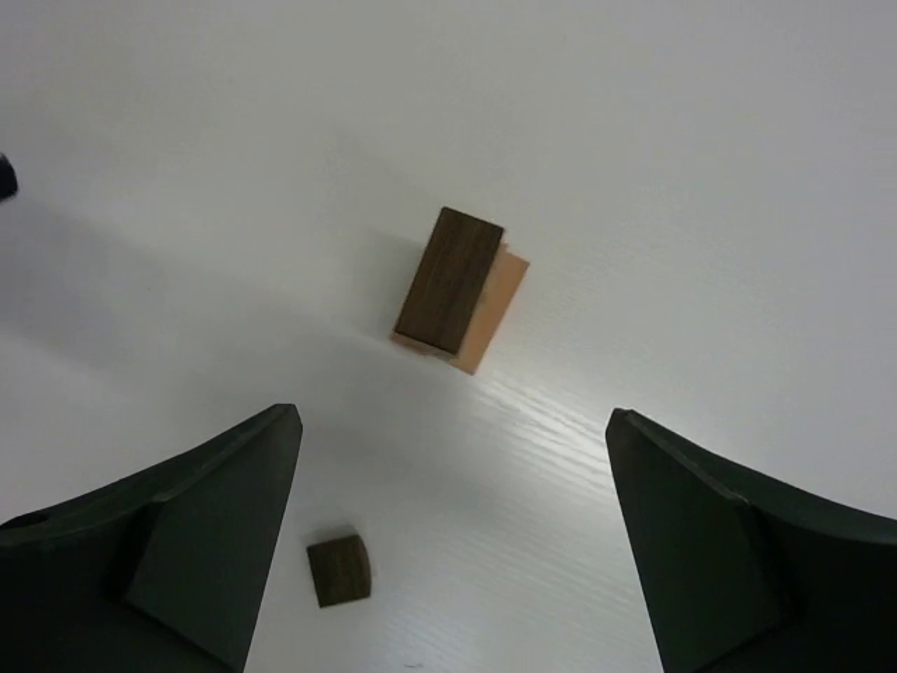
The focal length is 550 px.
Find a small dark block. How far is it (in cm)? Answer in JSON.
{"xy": [341, 567], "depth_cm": 30.6}
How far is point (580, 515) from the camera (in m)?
0.326
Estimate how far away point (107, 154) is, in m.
0.346
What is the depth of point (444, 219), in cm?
24.2
